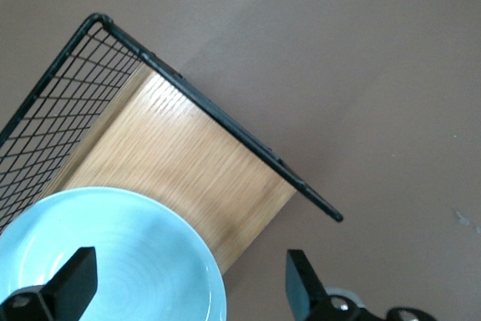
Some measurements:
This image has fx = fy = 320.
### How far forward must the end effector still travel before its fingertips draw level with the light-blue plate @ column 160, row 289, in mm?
approx. 81 mm

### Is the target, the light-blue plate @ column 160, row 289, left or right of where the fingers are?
left

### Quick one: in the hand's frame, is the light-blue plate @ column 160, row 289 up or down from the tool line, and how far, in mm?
down: 67 mm

